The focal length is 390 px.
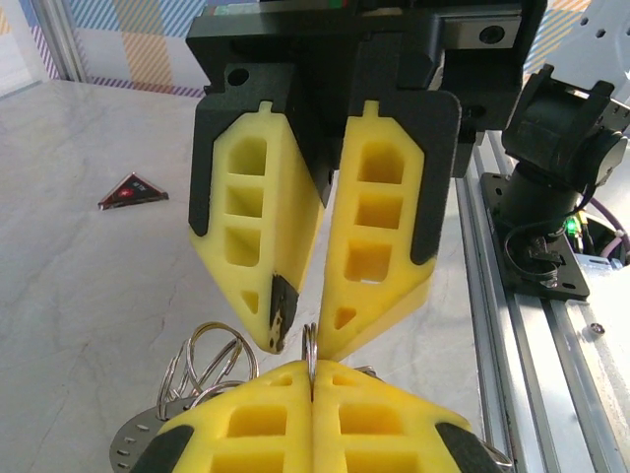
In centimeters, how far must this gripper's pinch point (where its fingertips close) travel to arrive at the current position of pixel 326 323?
1.5

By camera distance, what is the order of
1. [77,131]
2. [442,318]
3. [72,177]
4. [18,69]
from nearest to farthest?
[442,318] < [72,177] < [77,131] < [18,69]

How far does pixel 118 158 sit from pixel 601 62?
0.505 metres

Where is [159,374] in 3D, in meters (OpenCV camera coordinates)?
(-0.102, 0.094, 0.262)

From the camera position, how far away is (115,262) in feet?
1.129

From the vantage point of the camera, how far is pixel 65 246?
357 millimetres

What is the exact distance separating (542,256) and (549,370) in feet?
0.376

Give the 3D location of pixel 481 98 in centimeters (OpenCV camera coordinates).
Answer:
(5.1, -4.2, 11.5)

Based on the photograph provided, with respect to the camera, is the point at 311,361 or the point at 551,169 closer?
the point at 311,361

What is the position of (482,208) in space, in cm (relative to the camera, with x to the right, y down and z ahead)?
(19.5, -3.3, 43.4)

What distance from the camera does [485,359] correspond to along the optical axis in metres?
0.287

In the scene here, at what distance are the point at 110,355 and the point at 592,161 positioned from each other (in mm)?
393

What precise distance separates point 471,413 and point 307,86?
23.5cm

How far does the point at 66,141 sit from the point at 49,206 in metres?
0.160

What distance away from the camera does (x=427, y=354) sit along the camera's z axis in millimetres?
285

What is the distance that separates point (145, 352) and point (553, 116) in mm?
363

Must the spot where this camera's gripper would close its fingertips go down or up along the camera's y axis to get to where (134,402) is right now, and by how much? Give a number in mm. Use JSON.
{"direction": "down", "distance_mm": 71}

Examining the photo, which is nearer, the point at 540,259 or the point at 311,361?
the point at 311,361

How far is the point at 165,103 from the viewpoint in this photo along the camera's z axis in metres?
0.633

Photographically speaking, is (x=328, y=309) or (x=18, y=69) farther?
(x=18, y=69)

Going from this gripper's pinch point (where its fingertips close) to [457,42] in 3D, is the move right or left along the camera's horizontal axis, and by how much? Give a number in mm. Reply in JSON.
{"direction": "right", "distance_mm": 39}

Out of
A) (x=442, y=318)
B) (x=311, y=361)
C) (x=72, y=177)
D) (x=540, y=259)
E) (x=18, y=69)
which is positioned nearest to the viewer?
(x=311, y=361)

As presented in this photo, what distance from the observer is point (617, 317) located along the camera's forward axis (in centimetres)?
32.0

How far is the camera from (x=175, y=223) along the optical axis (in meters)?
0.391

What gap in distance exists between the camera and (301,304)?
1.039ft

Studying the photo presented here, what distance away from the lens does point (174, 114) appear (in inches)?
23.59

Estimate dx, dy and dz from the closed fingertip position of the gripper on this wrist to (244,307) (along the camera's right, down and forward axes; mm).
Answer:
(-17, -17, 7)
